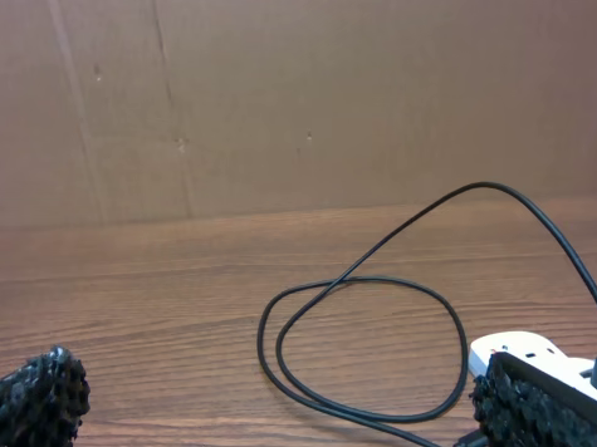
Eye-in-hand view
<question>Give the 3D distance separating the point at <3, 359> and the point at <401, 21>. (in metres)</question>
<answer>0.593 metres</answer>
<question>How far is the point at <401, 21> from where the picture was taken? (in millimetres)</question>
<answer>534 millimetres</answer>
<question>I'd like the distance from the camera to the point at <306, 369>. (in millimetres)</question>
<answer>340 millimetres</answer>
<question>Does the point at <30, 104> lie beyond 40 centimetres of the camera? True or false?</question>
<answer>true</answer>
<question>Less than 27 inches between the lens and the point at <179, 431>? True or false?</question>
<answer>true</answer>
